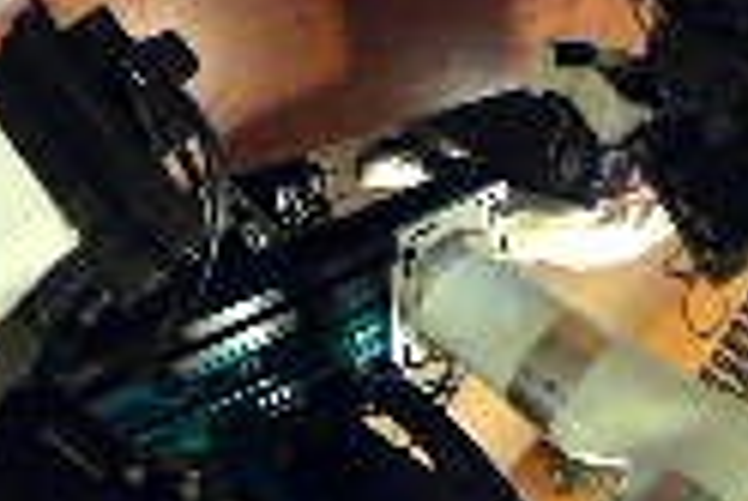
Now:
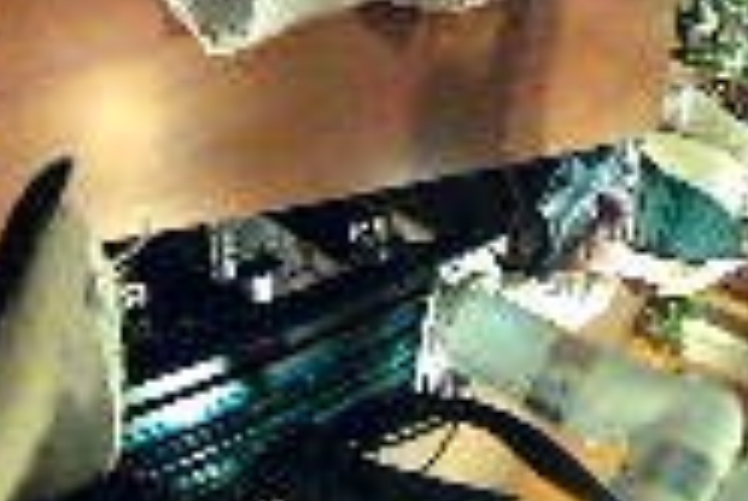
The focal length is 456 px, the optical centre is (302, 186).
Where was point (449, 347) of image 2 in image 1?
[421, 327]
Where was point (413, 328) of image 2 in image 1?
[376, 304]
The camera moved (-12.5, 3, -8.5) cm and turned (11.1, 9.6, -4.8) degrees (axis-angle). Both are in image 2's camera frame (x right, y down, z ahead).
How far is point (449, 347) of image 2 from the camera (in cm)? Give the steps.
Match in image 1: (421, 327)
Lens distortion: too large to triangulate
Estimated depth ≈ 45.6 cm
